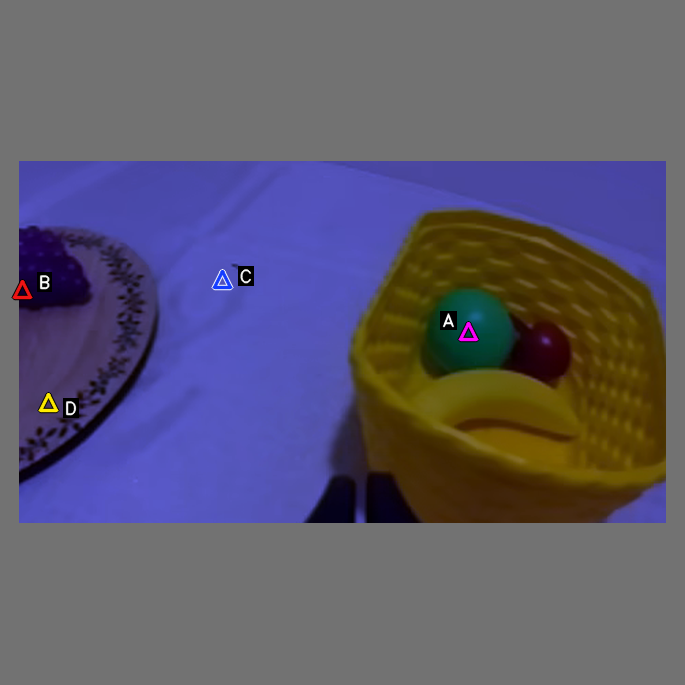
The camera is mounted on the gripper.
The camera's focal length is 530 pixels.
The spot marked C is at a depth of 43.8 cm.
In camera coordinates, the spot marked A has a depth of 35.0 cm.
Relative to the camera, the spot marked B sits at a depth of 37.3 cm.
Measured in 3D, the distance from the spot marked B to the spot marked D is 12.1 cm.
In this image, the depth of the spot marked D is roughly 31.2 cm.
